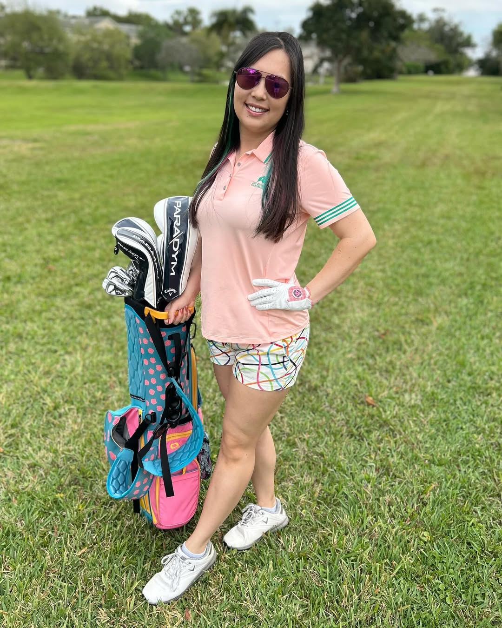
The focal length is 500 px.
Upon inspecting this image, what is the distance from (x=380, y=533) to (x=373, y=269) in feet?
10.9

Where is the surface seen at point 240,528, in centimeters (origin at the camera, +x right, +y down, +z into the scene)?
(-4, 90, 207)

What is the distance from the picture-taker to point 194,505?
1.99 meters

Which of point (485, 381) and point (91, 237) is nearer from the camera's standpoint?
point (485, 381)

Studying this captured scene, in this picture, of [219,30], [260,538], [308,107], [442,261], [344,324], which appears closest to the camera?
[260,538]

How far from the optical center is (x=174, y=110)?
2216 centimetres

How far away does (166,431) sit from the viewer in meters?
1.87

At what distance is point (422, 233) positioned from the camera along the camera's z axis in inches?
241

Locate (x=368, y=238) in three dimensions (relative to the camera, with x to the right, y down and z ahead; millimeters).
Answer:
(384, -245, 1616)

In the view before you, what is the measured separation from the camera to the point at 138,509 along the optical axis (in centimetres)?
207

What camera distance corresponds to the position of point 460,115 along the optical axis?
19.8 metres

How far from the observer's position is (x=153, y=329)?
174 cm

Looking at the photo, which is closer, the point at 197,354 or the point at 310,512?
the point at 310,512

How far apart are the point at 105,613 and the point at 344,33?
4195 centimetres

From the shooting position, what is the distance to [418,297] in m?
4.40

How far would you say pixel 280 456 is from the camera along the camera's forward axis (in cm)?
255

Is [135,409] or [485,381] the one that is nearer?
[135,409]

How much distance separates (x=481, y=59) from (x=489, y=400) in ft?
266

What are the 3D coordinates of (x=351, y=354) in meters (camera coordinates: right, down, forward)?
(0.71, 0.29, 3.50)

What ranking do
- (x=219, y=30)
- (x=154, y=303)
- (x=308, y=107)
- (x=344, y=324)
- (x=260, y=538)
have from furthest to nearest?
(x=219, y=30), (x=308, y=107), (x=344, y=324), (x=260, y=538), (x=154, y=303)

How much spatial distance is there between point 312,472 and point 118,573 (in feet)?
3.28

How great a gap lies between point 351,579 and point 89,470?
4.27 ft

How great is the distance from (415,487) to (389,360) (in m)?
1.20
